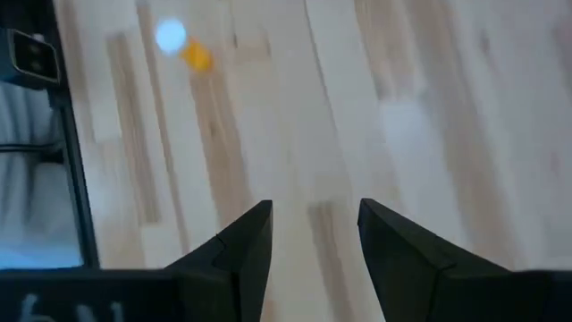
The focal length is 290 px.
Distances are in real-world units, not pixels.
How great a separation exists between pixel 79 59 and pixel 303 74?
9.92 inches

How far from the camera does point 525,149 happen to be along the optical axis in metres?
0.24

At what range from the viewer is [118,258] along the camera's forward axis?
30.3cm

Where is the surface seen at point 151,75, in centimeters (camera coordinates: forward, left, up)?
(30.4, 14.6, 9.3)

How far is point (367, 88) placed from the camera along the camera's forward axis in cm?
26.7

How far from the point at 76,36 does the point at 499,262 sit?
48.1cm

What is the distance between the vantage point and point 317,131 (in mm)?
273

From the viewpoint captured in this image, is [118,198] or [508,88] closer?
[508,88]

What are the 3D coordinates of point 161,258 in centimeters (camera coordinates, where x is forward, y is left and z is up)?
(29.4, 13.1, -9.7)

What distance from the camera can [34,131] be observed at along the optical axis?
1.858 feet

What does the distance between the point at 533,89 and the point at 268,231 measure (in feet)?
0.91

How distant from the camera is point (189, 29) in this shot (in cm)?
29.9

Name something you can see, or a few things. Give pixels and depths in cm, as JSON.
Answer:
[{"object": "larger orange bottle", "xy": [183, 45], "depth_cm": 23.8}]

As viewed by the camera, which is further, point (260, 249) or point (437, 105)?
point (437, 105)

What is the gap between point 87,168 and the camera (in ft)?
1.02

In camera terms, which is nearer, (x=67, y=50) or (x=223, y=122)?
(x=223, y=122)

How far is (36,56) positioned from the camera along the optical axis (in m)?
0.29

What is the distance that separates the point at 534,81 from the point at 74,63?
0.46 m
